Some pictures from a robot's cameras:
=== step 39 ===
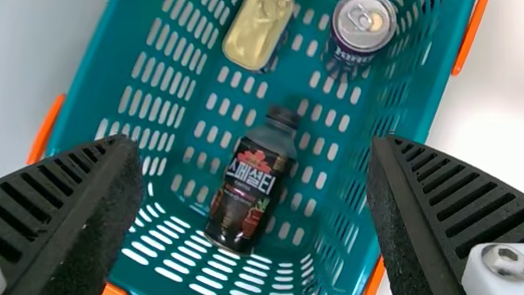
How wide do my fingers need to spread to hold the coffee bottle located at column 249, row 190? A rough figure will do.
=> roughly 6 centimetres
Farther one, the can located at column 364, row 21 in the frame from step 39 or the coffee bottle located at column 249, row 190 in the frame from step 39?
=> the coffee bottle
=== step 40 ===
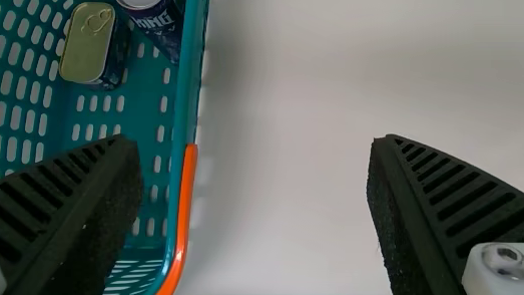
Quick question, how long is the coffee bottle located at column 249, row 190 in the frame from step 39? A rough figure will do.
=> roughly 16 centimetres
